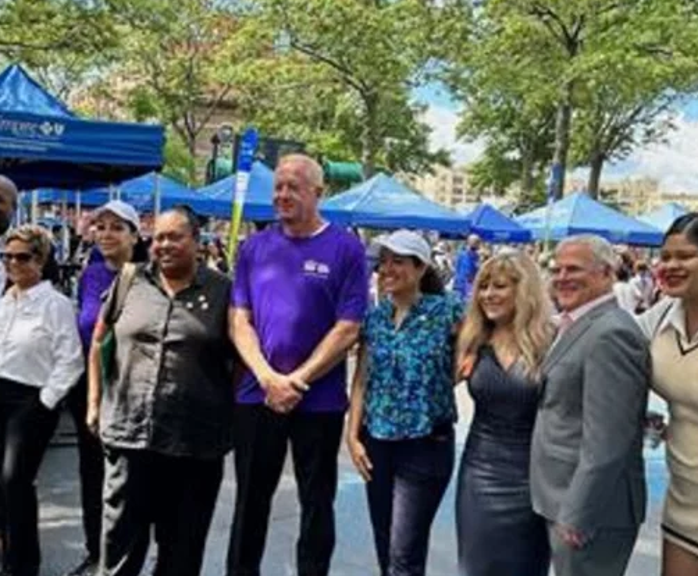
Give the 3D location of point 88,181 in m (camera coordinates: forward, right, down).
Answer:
(11.81, -3.03, -1.23)

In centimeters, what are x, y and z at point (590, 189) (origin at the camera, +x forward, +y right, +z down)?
(3895, 937, -380)

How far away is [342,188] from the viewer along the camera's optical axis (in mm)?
37419

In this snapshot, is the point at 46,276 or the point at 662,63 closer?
the point at 46,276

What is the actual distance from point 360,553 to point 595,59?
1718cm

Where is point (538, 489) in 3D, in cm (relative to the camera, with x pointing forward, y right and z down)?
(335, 64, 68)

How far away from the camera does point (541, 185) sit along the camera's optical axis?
4918cm

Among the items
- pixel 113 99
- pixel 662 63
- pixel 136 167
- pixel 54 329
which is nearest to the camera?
pixel 54 329

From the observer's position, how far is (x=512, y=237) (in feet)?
76.5

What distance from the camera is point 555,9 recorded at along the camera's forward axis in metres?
22.9

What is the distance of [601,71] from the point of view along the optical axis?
21495 millimetres

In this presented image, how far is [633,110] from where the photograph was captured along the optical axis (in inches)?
1335

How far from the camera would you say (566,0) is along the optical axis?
73.3 ft

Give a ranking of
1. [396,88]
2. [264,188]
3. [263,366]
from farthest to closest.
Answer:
[396,88] > [264,188] > [263,366]

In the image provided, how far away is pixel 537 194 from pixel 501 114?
15.6m

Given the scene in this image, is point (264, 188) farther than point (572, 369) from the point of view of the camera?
Yes

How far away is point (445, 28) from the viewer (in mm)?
25014

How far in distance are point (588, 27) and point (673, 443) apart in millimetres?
20929

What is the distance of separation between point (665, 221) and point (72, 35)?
54.4 feet

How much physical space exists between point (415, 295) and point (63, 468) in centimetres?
449

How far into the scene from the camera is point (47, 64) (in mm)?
18199

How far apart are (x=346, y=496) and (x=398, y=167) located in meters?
43.6

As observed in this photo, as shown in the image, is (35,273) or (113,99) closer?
(35,273)
